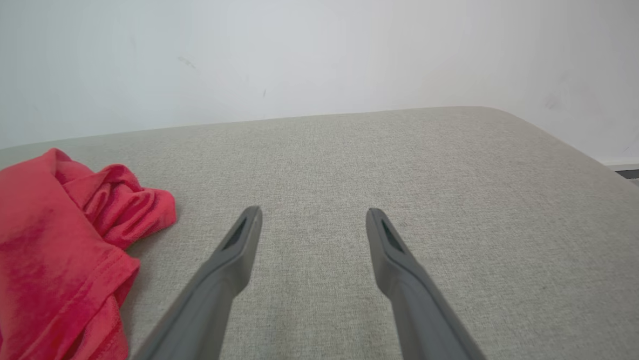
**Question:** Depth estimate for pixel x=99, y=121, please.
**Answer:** Around 64 cm.

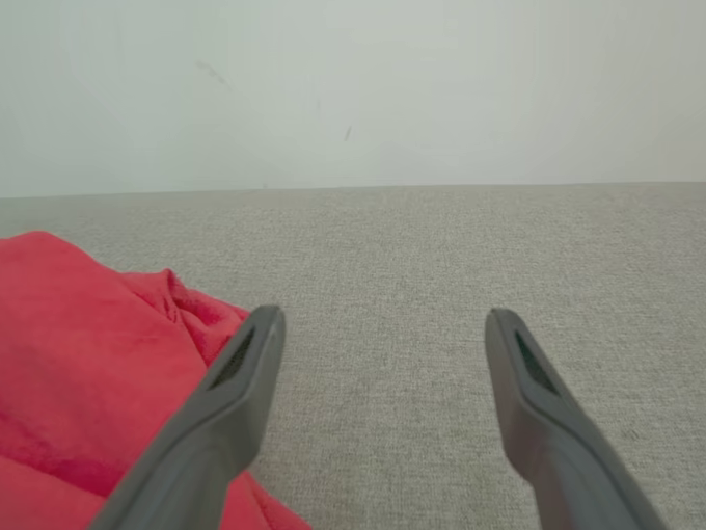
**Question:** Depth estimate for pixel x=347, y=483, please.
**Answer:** Around 19 cm.

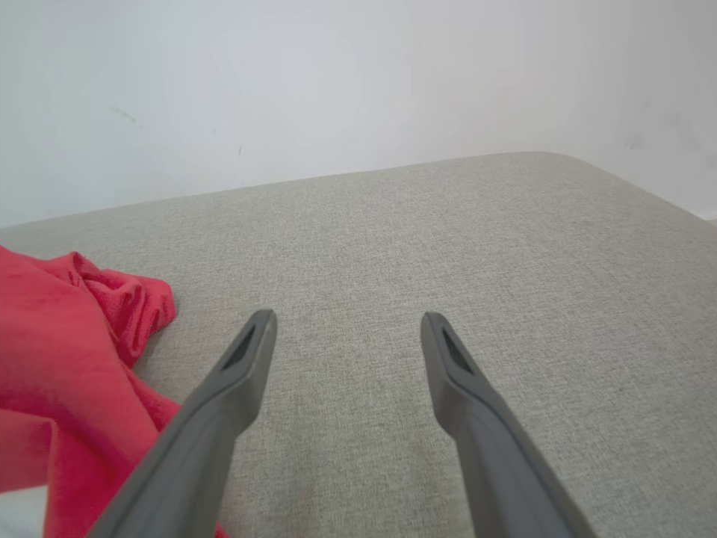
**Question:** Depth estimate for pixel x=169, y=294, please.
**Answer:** Around 22 cm.

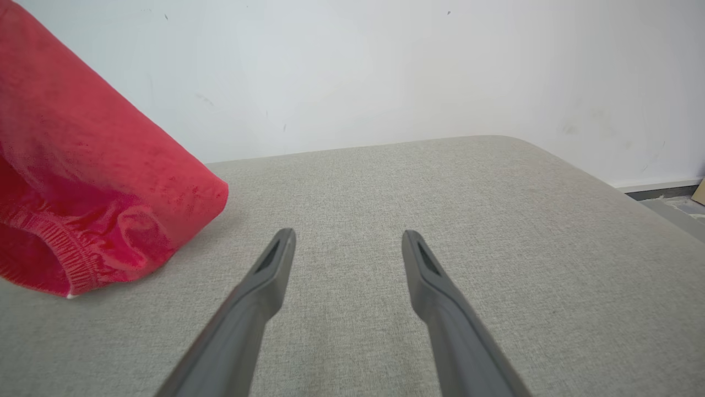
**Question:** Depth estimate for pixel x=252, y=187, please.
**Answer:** Around 33 cm.

